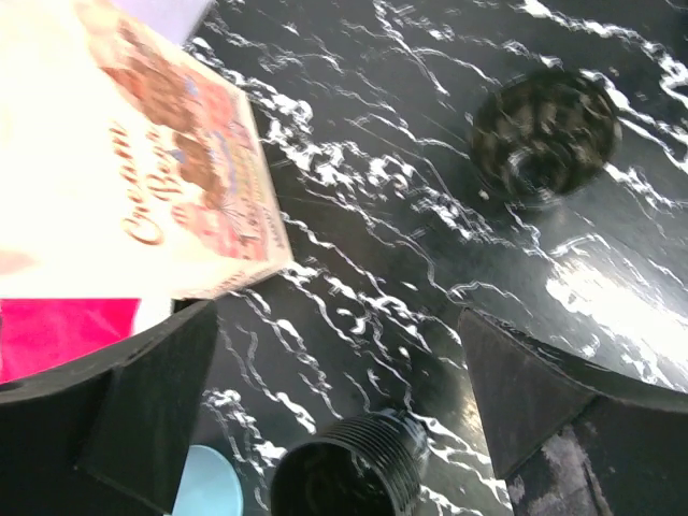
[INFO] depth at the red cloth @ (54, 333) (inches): 19
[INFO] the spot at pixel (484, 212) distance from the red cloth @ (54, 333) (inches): 19
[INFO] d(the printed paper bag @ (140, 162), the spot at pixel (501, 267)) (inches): 11
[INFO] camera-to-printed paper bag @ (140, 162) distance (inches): 11
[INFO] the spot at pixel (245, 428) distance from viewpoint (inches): 17
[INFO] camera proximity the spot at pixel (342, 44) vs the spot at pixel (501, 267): spot at pixel (501, 267)
